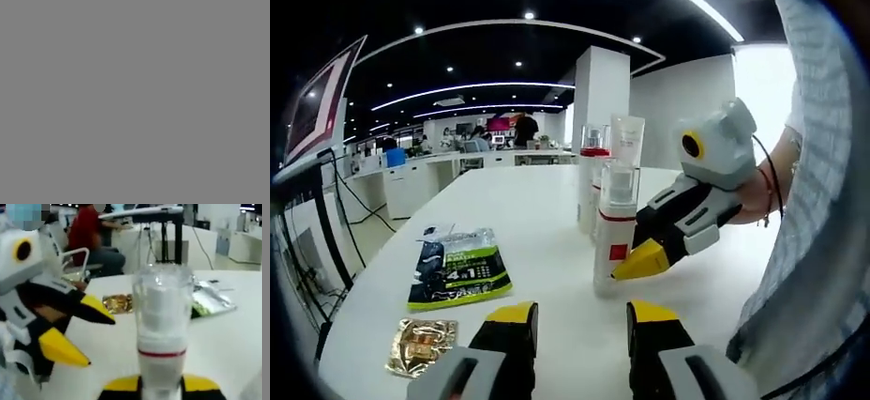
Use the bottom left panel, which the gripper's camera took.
Query: Distance of the gold packet at <119, 303> from the lens?
Result: 29 centimetres
Query: Of pixel <233, 255> and pixel <31, 312>, which is a longer way from the camera?
Result: pixel <233, 255>
Query: Could you check if pixel <64, 362> is closer to the camera than 30 centimetres?
Result: yes
